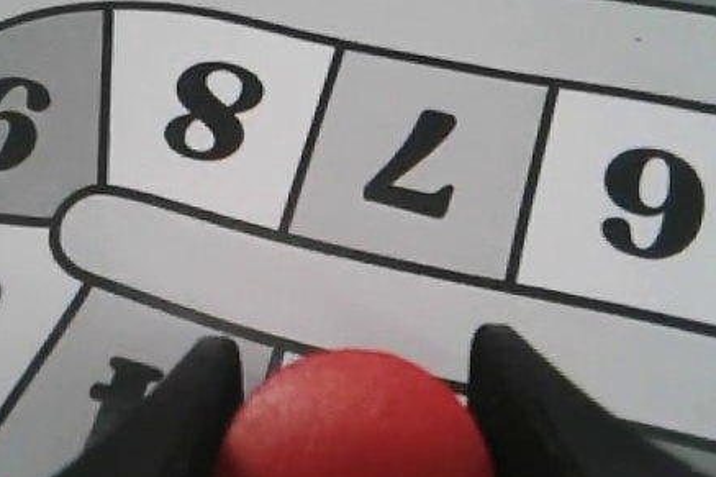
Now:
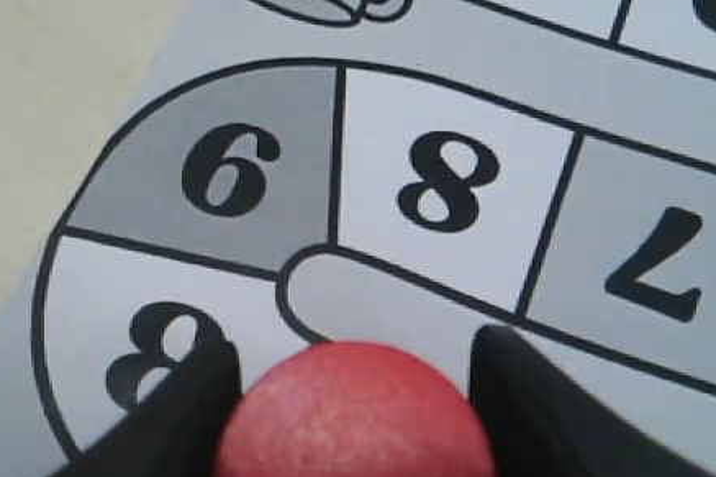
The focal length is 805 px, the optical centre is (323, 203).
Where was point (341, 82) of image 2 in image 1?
[109, 25]
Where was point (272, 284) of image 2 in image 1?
[46, 230]
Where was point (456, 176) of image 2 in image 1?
[221, 104]
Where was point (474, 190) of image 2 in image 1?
[239, 116]
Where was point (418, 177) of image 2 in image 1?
[185, 110]
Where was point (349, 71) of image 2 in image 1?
[117, 12]
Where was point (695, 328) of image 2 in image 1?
[448, 223]
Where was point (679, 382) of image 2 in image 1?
[431, 276]
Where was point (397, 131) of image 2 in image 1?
[164, 67]
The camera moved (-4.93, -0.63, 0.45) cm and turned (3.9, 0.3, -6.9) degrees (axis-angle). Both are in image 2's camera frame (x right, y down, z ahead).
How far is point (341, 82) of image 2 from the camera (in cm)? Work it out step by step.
Match in image 1: (109, 25)
Lens distortion: small
With the camera's turn undone = (109, 25) rotated by (-3.9, -0.3, 6.9) degrees = (127, 57)
Shift in x = 127 − 341 = -214 px
Pixels from centre = 127 − 323 = -196 px
Depth = (focal length × move right − pixels from centre × move ahead) ÷ shift = (805 × (-4.93) − (-196) × 0.45) ÷ (-214) = (-3968.65 − (-88.2)) ÷ (-214) = -3880.45 ÷ (-214) = 18.1 cm
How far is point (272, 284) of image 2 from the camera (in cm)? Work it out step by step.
Match in image 1: (46, 230)
Lens distortion: small
With the camera's turn undone = (46, 230) rotated by (-3.9, -0.3, 6.9) degrees = (36, 251)
Shift in x = 36 − 272 = -236 px
Pixels from centre = 36 − 323 = -287 px
Depth = (focal length × move right − pixels from centre × move ahead) ÷ shift = (805 × (-4.93) − (-287) × 0.45) ÷ (-236) = (-3968.65 − (-129.15)) ÷ (-236) = -3839.5 ÷ (-236) = 16.3 cm
